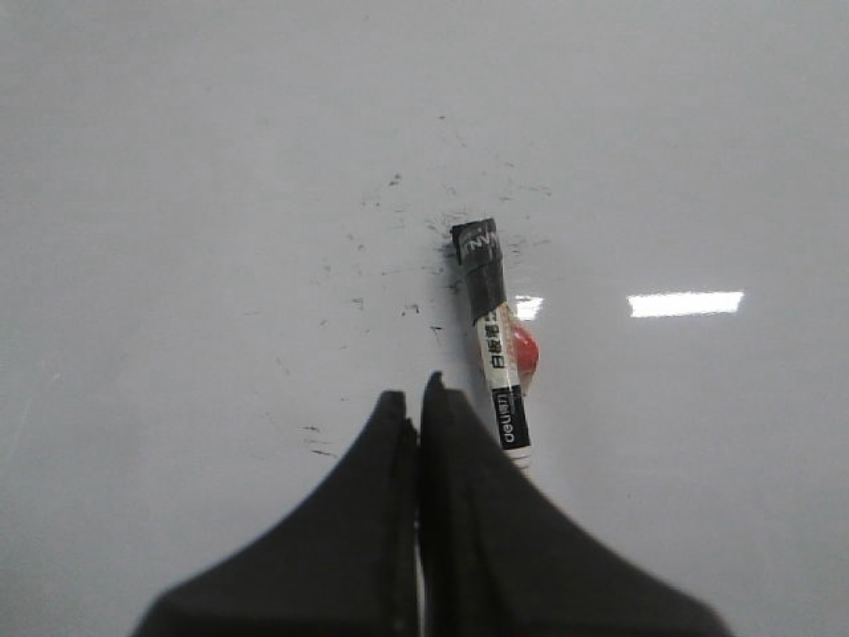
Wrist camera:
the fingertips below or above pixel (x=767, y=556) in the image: above
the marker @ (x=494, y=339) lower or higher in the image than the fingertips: higher
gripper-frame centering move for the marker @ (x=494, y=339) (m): 0.035 right and 0.054 down
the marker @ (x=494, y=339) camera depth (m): 0.302
